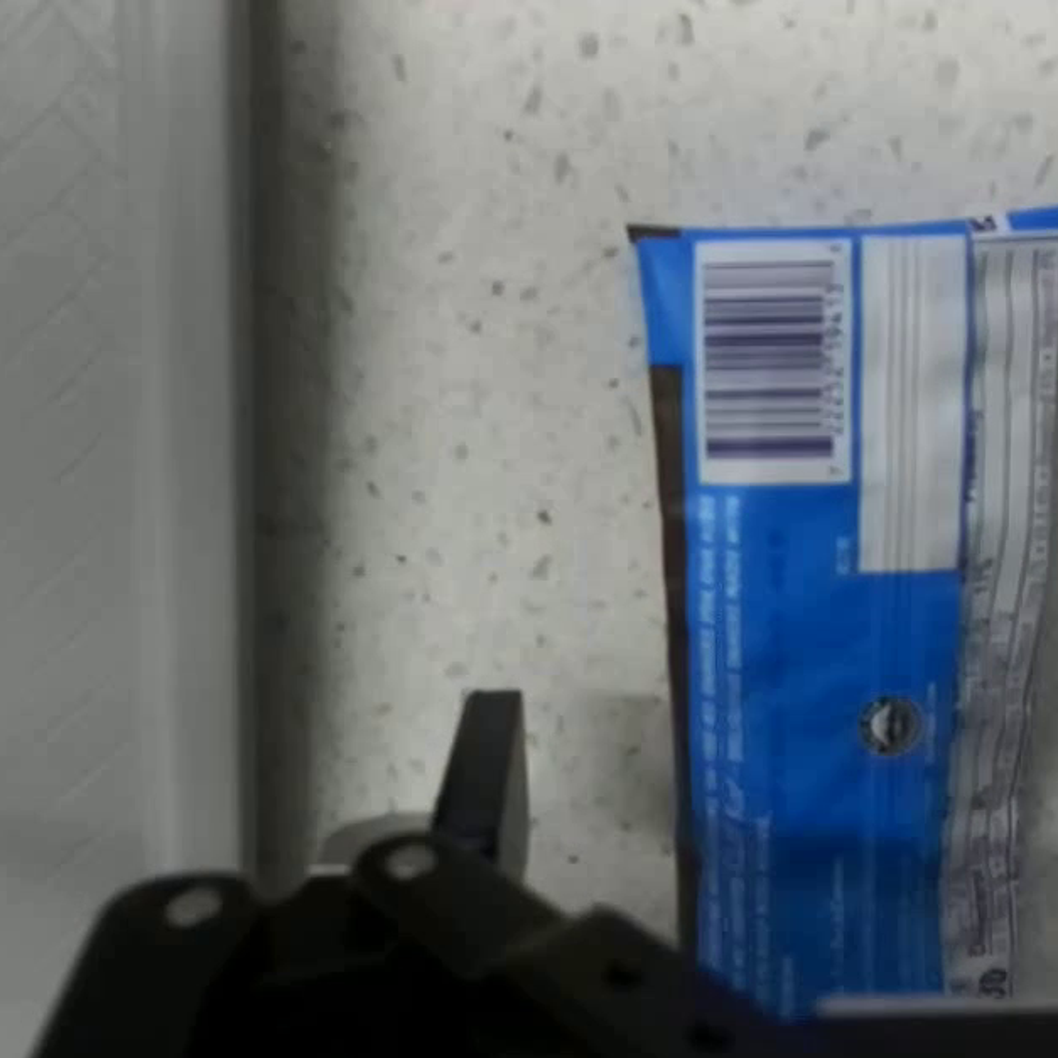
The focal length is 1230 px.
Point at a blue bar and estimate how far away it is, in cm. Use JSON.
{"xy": [827, 658], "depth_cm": 15.9}
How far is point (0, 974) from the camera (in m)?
0.20
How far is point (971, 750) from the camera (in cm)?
16.9
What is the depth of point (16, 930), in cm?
19.2
